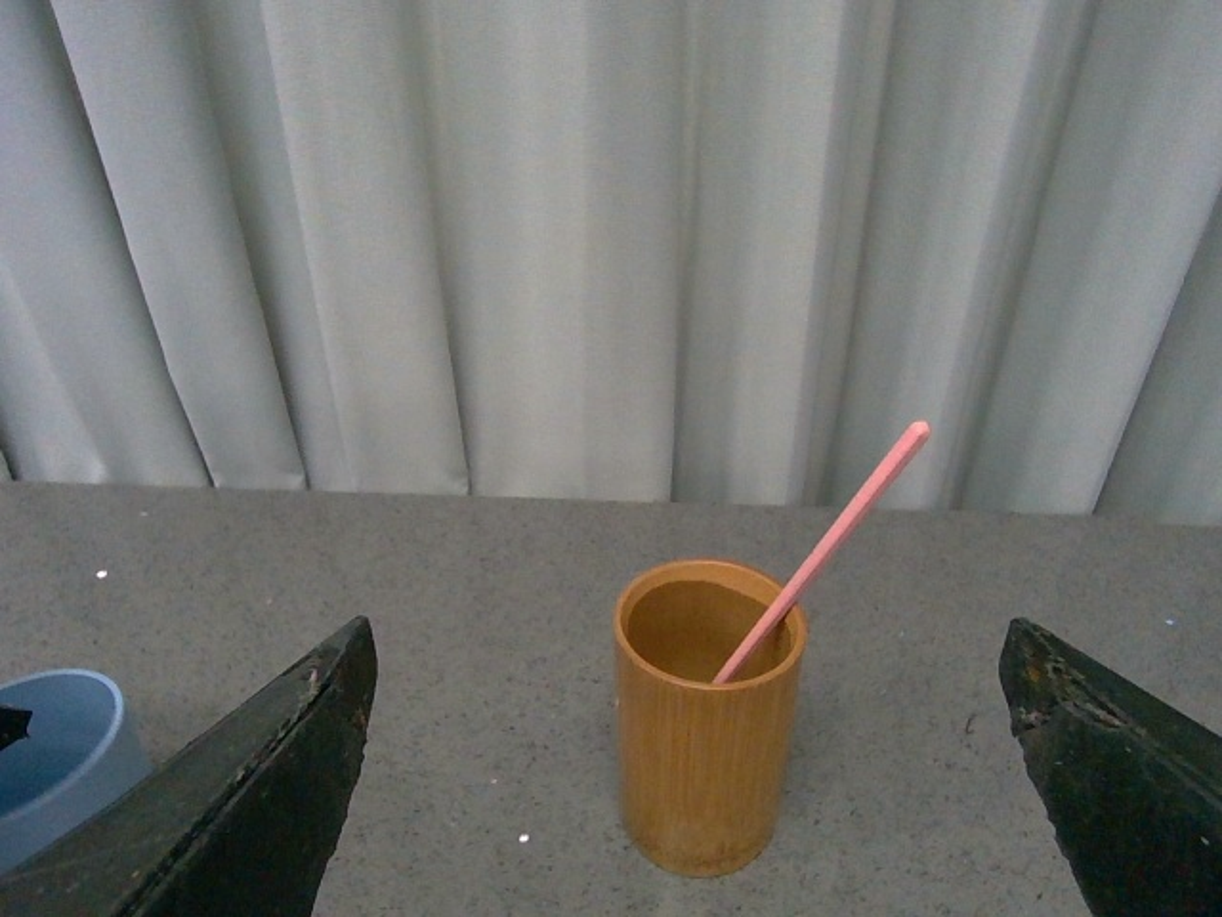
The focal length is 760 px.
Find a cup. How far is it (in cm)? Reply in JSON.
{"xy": [701, 744], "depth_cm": 30.9}
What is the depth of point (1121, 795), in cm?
7.9
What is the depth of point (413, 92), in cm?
49.7
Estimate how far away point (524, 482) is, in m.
0.656
